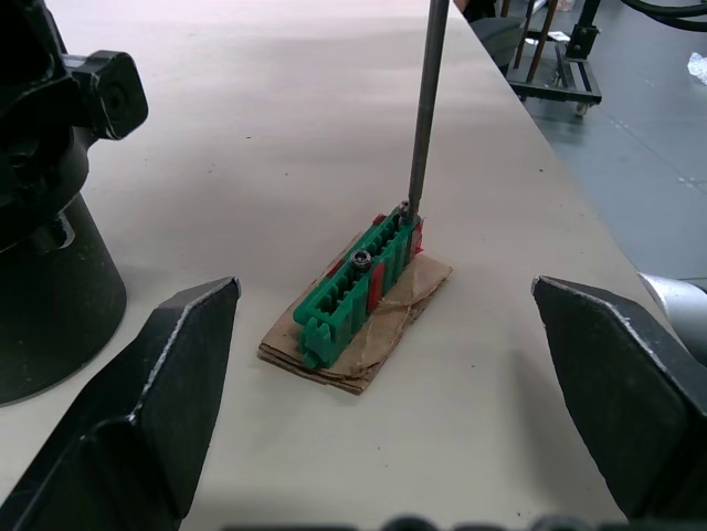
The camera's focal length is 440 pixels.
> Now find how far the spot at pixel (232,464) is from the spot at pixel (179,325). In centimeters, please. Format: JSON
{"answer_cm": 3.4}
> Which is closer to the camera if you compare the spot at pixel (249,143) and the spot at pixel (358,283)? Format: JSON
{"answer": "spot at pixel (358,283)"}
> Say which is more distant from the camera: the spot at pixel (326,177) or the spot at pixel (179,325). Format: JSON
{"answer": "spot at pixel (326,177)"}
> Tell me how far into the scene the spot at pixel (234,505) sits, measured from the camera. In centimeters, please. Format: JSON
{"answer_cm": 8.1}
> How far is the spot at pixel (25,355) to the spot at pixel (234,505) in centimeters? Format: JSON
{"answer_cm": 5.3}
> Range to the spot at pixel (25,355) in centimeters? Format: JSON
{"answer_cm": 9.0}
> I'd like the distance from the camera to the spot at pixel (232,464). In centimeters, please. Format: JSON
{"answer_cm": 8.6}
